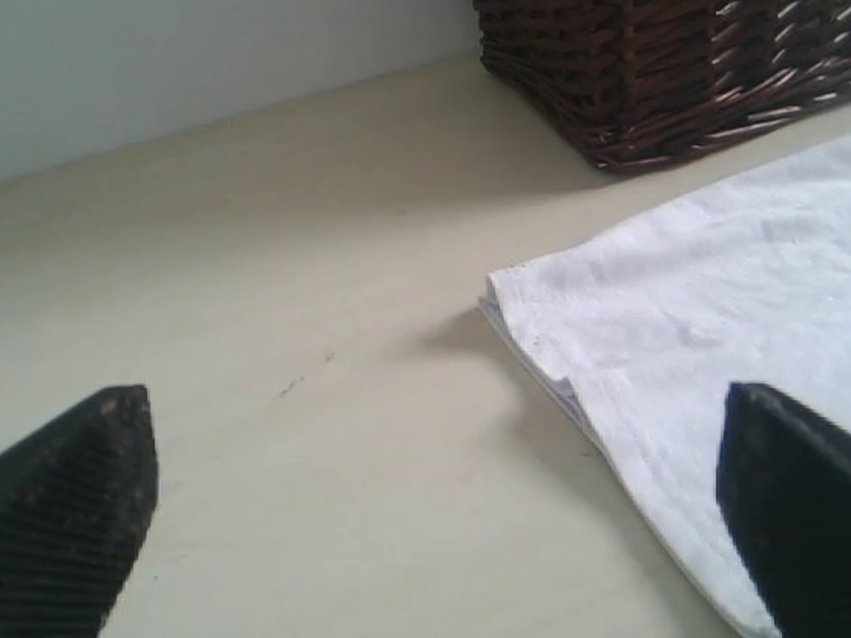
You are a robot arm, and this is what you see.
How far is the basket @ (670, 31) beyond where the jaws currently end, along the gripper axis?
Approximately 13.1 inches.
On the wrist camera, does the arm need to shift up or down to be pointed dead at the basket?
Move the hand up.
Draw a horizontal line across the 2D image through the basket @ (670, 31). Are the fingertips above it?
No.
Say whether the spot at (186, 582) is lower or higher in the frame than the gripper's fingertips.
In the frame, the spot at (186, 582) appears lower than the gripper's fingertips.
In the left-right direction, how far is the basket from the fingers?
Best guess: 5.2 inches right.
